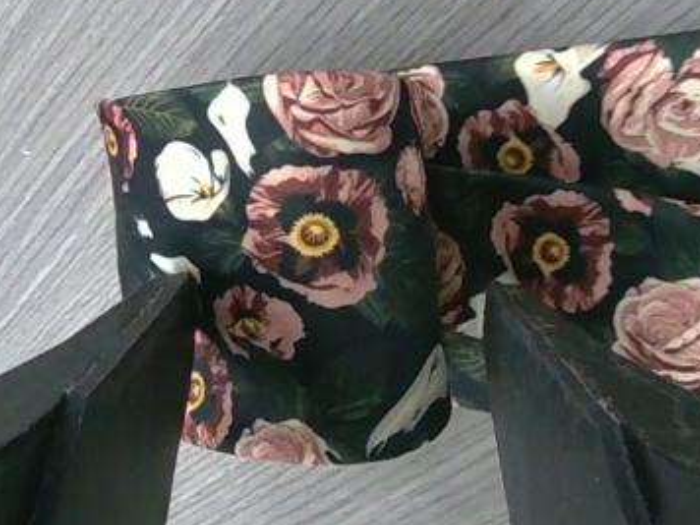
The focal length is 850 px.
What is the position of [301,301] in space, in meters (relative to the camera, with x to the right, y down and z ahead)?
(-0.007, 0.006, 0.132)

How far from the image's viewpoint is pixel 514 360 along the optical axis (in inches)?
4.90

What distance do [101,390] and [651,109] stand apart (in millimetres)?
100

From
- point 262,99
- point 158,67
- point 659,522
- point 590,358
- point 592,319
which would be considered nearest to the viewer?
point 659,522

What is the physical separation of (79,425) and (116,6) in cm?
15.4

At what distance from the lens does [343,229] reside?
0.129 meters

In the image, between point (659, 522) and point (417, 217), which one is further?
point (417, 217)

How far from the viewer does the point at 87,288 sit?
243 mm

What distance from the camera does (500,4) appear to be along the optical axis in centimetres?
15.9

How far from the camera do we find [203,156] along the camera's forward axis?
13.2 centimetres

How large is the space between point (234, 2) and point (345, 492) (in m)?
0.118

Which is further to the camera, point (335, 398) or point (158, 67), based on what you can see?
point (158, 67)

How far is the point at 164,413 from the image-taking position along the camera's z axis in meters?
0.129

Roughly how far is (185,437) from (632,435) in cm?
9.0

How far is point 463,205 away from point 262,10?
69 mm

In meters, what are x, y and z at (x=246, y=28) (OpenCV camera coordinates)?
(-0.024, -0.054, 0.193)

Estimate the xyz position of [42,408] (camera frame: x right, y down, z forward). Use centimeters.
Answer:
(-3.2, 1.5, 8.9)

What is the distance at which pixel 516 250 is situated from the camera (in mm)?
154

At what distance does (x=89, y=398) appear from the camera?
0.304 feet

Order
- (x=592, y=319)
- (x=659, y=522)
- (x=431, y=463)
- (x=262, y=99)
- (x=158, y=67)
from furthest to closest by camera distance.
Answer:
(x=158, y=67)
(x=431, y=463)
(x=592, y=319)
(x=262, y=99)
(x=659, y=522)

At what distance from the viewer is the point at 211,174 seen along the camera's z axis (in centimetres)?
13.2

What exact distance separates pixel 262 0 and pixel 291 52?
0.014 metres
